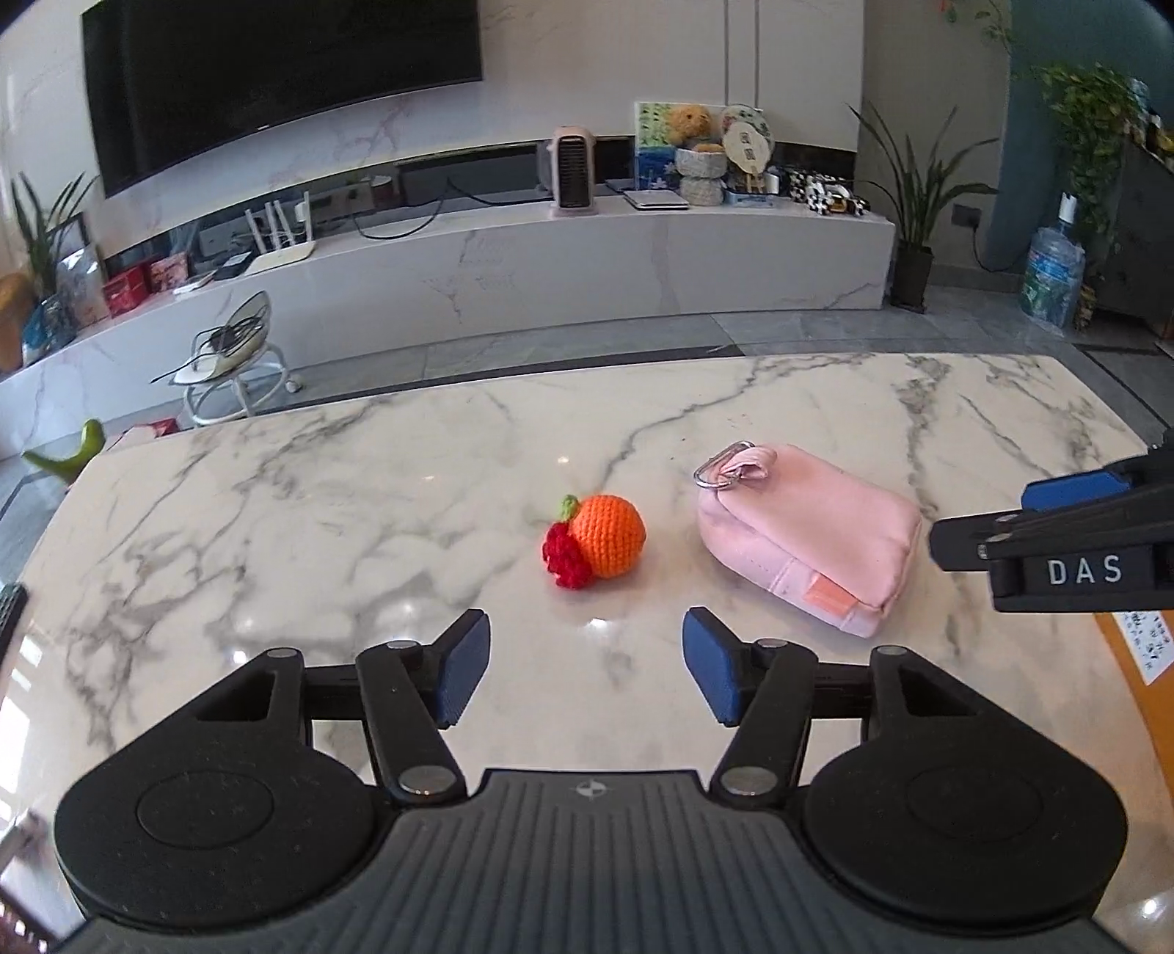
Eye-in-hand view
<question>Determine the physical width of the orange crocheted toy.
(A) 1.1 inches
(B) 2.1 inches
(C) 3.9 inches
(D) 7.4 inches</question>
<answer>(B)</answer>
